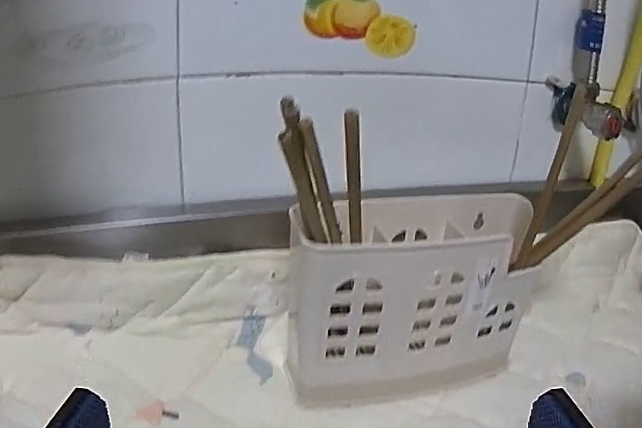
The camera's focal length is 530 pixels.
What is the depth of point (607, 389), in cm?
40.9
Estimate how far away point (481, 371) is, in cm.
42.4
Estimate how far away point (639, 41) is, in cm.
45.3
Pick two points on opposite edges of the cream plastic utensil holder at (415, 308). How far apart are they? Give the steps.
Real span ≈ 15.3 cm
Edges: (408, 198), (417, 391)
Span in the image = √((417 − 408)² + (391 − 198)²) = 193 px
